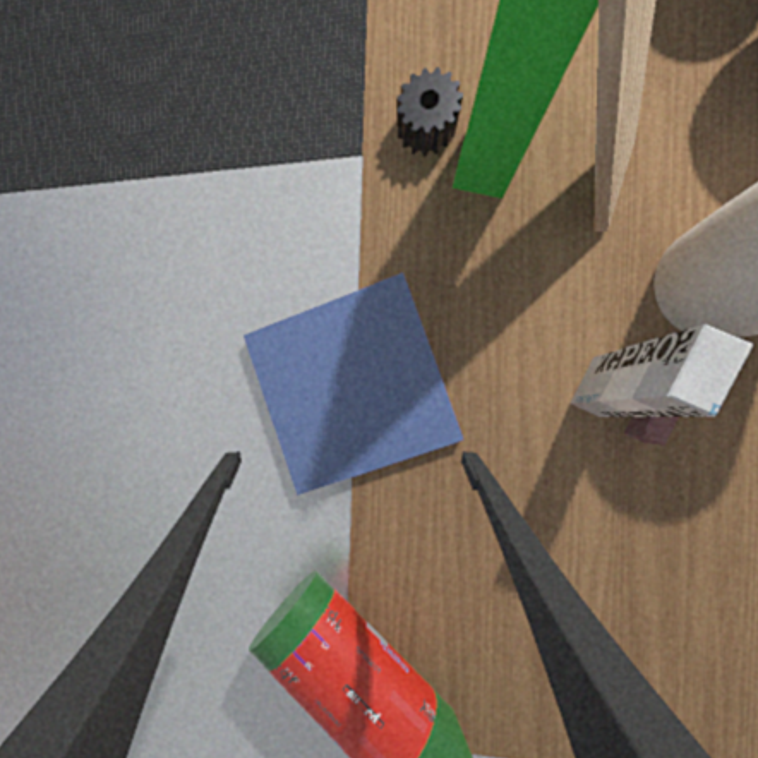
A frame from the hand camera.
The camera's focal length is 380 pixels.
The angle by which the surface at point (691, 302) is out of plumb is 3°.
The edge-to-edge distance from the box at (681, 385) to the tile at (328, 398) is 6.7 centimeters.
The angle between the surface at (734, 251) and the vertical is 1°.
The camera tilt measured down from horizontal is 84°.
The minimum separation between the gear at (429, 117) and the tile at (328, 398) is 7.7 centimeters.
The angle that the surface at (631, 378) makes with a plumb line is 0°.
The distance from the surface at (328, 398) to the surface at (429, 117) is 17.4 centimeters.
